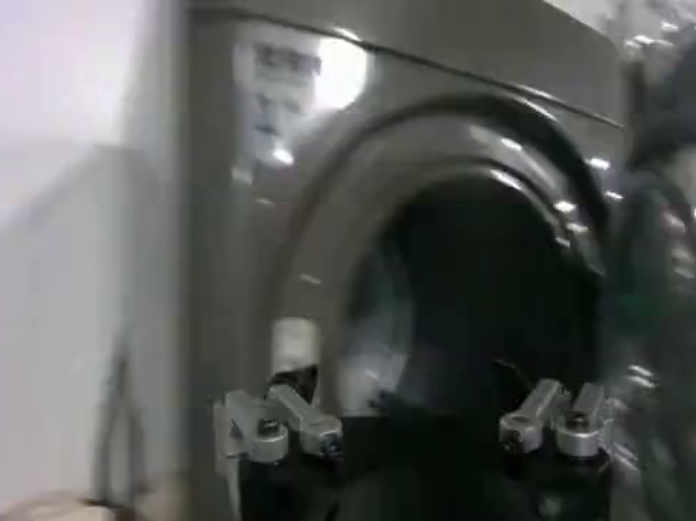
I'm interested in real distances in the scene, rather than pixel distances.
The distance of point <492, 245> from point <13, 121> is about 90.1 cm.
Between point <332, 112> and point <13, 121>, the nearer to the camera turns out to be point <332, 112>.
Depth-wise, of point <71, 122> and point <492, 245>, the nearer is point <492, 245>.
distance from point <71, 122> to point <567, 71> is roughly 91.1 cm
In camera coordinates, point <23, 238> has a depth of 90.0 cm.
